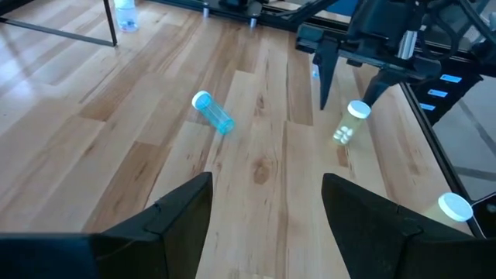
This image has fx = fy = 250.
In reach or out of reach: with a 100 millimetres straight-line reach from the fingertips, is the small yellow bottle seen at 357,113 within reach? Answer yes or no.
No.
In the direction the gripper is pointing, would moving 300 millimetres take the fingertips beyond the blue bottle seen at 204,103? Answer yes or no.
Yes.
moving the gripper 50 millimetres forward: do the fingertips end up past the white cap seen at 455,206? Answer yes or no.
No.
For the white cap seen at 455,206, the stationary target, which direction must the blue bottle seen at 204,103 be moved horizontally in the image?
Right.
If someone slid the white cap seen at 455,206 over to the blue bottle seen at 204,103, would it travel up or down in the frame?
Up.
